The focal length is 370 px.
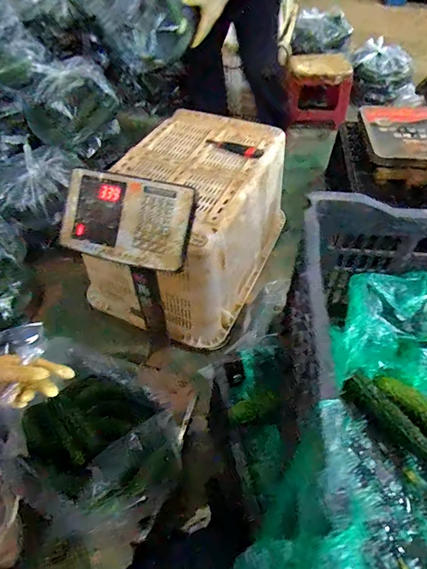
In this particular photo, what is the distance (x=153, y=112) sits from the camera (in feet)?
6.360

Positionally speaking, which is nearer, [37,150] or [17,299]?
[17,299]

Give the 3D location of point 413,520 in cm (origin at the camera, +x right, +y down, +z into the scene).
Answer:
(22.6, 26.6, 41.5)

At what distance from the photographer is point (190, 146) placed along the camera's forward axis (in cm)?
111.7

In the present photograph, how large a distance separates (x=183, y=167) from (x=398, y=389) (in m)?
0.762

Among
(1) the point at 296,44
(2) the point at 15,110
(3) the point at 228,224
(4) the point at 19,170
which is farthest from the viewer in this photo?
(1) the point at 296,44

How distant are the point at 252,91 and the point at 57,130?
0.923 m

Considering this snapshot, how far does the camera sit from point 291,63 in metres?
1.827

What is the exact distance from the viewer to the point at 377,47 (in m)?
1.924

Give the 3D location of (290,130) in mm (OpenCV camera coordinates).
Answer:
(372, -749, 1784)

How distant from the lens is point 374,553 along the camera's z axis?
1.294 feet

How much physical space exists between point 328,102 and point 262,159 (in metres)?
1.221

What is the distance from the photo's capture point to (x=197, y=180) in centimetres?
98.0

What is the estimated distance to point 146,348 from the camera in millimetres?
1079

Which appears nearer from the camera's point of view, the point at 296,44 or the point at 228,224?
the point at 228,224

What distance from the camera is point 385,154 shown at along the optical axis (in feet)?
3.607

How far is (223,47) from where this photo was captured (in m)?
1.389

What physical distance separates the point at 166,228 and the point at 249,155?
0.515 m

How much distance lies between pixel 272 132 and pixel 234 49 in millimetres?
575

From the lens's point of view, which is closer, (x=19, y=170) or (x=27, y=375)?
(x=27, y=375)

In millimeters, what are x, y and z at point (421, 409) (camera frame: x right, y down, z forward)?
(269, 161, 474)

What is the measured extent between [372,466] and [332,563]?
0.390 ft

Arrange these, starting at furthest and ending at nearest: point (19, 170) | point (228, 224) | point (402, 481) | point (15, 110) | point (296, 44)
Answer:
point (296, 44), point (15, 110), point (19, 170), point (228, 224), point (402, 481)
